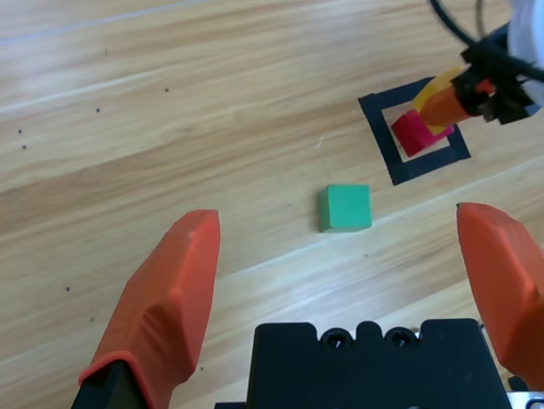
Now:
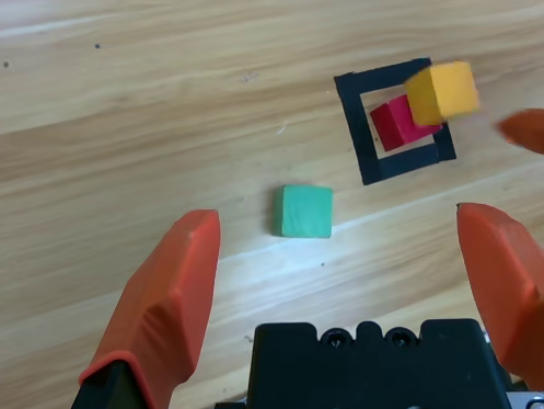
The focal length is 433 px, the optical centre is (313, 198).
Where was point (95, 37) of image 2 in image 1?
[165, 83]
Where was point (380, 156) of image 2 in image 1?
[404, 160]
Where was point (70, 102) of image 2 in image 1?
[147, 135]
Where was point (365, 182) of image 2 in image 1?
[394, 183]
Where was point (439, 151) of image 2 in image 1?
[455, 152]
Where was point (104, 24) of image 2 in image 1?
[170, 73]
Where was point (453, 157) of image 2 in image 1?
[468, 156]
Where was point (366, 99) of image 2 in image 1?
[386, 114]
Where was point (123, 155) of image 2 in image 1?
[191, 174]
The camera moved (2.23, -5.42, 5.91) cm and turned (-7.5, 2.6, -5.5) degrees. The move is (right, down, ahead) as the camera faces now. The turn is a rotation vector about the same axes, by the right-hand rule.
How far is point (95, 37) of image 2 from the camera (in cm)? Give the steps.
Match in image 1: (165, 83)
Lens distortion: small
Without the rotation = (165, 83) rotated by (7.5, -2.6, 5.5) degrees = (150, 1)
Parallax in x = 150 - 95 = 55 px
Pixels from centre = 150 - 313 = -163 px
Depth = (focal length × move right - pixels from centre × move ahead) / parallax = (433 × 2.23 - (-163) × 5.91) / 55 = (965.59 - (-963.33)) / 55 = 1928.92 / 55 = 35.1 cm
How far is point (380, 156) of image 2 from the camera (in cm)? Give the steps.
Match in image 1: (404, 160)
Lens distortion: small
Without the rotation = (404, 160) rotated by (7.5, -2.6, 5.5) degrees = (391, 111)
Parallax in y = 111 - 156 = -45 px
Pixels from centre = 111 - 198 = -87 px
Depth = (focal length × move down - pixels from centre × move ahead) / parallax = (433 × (-5.42) - (-87) × 5.91) / (-45) = (-2346.86 - (-514.17)) / (-45) = -1832.69 / (-45) = 40.7 cm
